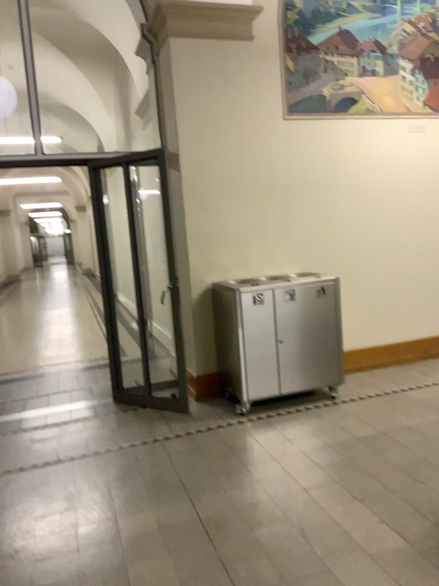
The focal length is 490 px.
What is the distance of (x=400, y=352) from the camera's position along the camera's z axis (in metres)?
4.82

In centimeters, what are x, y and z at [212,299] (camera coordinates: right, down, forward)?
(-5, 11, 420)

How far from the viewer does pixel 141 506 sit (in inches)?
103

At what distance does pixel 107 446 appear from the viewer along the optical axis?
3.43 metres

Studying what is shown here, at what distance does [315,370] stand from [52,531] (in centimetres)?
224

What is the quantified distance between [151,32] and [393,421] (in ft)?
12.4

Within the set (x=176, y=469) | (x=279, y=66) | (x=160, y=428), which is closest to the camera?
(x=176, y=469)

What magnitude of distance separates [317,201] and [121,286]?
194 centimetres

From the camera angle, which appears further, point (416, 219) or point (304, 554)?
point (416, 219)

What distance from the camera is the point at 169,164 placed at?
410 cm

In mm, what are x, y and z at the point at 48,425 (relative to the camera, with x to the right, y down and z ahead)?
(-1361, 1110, 3893)

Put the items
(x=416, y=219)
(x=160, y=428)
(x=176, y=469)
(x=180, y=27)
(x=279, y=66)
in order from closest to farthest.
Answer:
1. (x=176, y=469)
2. (x=160, y=428)
3. (x=180, y=27)
4. (x=279, y=66)
5. (x=416, y=219)

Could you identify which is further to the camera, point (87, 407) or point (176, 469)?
point (87, 407)

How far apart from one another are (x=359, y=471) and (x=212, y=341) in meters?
1.80

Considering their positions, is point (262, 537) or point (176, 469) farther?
point (176, 469)

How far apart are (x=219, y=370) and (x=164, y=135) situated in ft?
6.96

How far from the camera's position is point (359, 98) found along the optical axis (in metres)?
4.50

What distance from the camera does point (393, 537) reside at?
220cm

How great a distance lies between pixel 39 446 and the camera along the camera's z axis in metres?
3.52

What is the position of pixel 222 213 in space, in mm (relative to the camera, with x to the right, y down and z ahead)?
(28, -632, 4191)

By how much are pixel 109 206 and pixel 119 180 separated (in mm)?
245

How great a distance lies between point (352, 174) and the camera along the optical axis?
14.9 ft

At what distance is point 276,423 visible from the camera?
11.9ft
